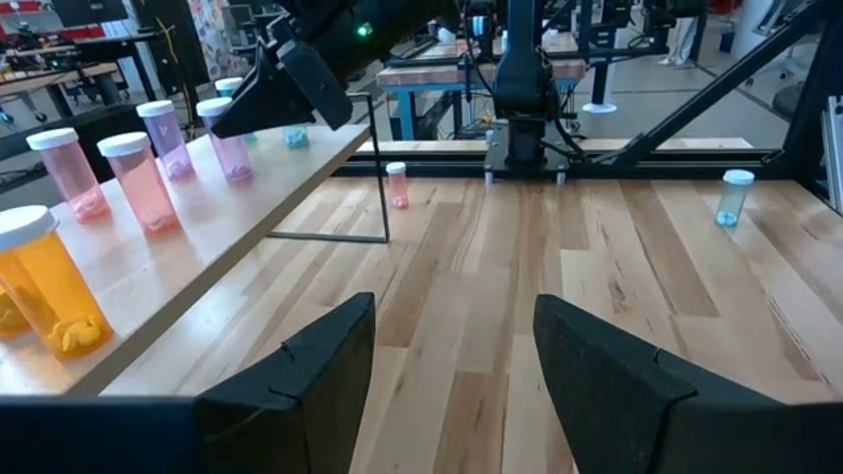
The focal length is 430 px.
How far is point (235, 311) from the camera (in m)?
0.443
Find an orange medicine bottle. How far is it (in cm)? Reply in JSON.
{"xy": [42, 282], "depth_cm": 17.1}
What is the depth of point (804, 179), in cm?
56.1
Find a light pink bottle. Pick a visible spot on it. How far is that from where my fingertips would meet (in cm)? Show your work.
Where the fingertips would meet: at (463, 314), depth ≈ 11.0 cm
Light pink bottle: at (57, 142), depth ≈ 27.9 cm
Forward = object depth - fingertip depth = 27.9 - 11.0 = 16.9 cm
Right of the fingertips ≈ -25.3 cm
Down from the fingertips ≈ -8.4 cm
Total distance = sqrt(forward^2 + right^2 + down^2) = sqrt(16.9^2 + (-25.3)^2 + (-8.4)^2) = 31.6 cm
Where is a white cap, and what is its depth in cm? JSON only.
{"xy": [28, 221], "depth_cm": 16.4}
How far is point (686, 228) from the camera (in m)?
0.496
